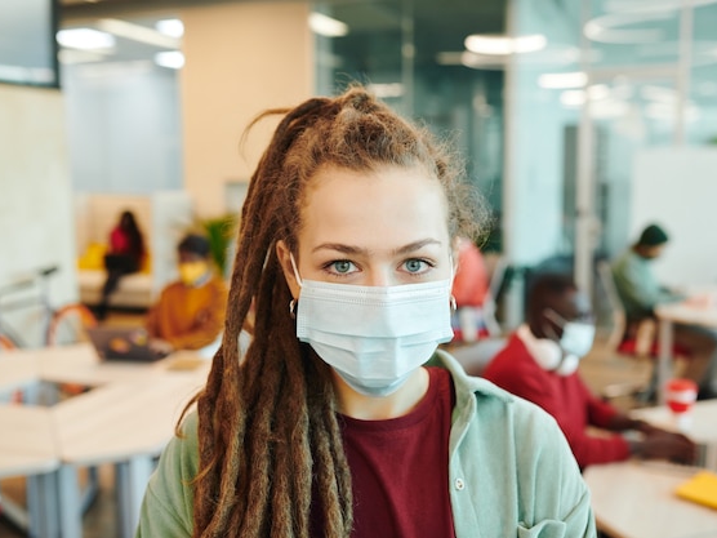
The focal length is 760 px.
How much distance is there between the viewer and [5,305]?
208 inches

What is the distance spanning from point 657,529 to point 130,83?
11143mm

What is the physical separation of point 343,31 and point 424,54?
935 mm

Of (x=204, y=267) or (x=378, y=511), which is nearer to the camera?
(x=378, y=511)

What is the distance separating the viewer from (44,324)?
18.6 feet

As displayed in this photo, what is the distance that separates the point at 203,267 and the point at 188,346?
1.69ft

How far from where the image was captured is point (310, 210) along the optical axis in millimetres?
1185

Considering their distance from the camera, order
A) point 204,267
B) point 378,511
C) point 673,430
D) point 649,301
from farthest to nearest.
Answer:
point 649,301 > point 204,267 > point 673,430 > point 378,511

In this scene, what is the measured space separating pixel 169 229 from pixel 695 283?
527 cm

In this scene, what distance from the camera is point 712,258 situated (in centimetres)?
660

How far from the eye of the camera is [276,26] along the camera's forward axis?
807 cm

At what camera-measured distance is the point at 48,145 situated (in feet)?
18.5

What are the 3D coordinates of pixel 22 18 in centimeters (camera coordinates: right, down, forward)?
(-249, -186, 556)

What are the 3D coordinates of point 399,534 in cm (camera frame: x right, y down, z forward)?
(6, 41, 117)

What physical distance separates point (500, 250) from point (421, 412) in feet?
21.9

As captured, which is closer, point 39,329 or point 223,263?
point 39,329

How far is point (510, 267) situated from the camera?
753 cm

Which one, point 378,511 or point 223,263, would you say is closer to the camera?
point 378,511

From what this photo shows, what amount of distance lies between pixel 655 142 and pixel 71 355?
5.64 m

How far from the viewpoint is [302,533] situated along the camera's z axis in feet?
3.82

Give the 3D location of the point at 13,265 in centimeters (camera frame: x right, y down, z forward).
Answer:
(-248, -3, 539)

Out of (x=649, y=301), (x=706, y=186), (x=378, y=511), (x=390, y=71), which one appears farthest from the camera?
(x=390, y=71)

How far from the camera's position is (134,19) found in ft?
30.0
